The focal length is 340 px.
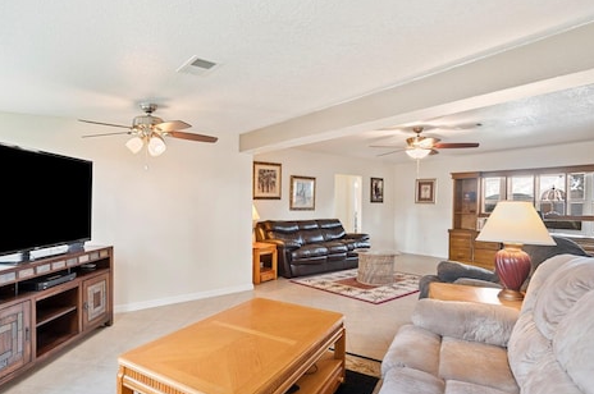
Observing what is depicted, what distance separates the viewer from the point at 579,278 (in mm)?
1690

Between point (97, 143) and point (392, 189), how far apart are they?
24.1 feet

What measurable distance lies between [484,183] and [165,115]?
6503mm

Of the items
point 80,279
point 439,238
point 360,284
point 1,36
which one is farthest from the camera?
point 439,238

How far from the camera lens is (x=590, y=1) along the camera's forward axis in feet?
6.16

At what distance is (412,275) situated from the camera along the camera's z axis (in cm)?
633

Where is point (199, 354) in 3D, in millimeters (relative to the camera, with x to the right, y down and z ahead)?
(-533, 850, 1747)

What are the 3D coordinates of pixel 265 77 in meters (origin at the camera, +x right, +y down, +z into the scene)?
(-0.26, -0.94, 2.65)

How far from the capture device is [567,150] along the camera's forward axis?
21.6 feet

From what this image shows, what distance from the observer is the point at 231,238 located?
5020 millimetres

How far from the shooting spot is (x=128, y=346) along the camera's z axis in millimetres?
2939

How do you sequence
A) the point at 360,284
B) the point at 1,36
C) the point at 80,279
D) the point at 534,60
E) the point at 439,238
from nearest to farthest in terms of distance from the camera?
the point at 1,36
the point at 534,60
the point at 80,279
the point at 360,284
the point at 439,238

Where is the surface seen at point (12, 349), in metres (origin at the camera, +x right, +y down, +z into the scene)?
(-2.02, 1.08, 2.15)

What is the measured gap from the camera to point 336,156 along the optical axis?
791cm

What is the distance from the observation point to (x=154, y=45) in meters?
2.03

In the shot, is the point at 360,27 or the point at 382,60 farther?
the point at 382,60

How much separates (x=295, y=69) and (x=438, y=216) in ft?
22.5

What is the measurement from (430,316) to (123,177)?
3.55 metres

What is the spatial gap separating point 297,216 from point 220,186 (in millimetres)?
2598

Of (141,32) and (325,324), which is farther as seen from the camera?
(325,324)

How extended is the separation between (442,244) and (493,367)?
684 centimetres

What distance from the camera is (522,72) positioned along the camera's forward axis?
2.31 m

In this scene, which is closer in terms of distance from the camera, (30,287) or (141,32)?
(141,32)
